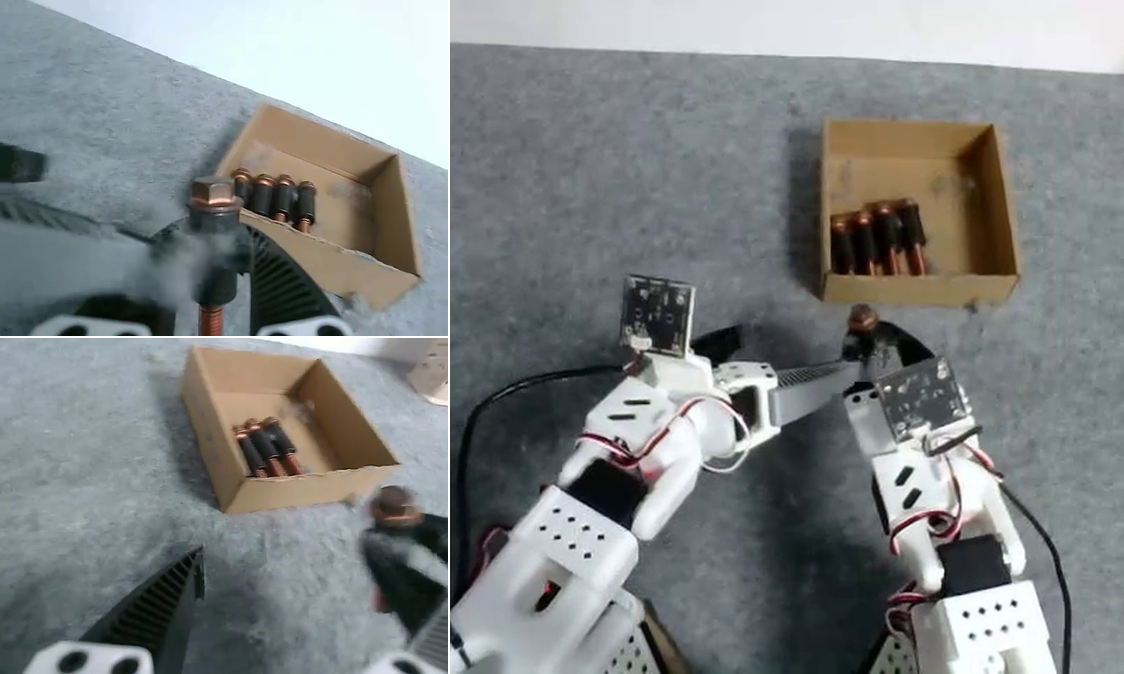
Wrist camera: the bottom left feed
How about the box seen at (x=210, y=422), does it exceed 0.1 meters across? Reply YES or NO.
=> YES
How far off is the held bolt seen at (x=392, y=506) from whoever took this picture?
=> Roughly 12.5 centimeters.
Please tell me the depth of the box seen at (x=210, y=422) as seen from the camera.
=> 25.7 centimeters or so.
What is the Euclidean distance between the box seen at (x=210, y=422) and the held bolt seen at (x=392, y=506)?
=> Around 16.8 centimeters, point to point.
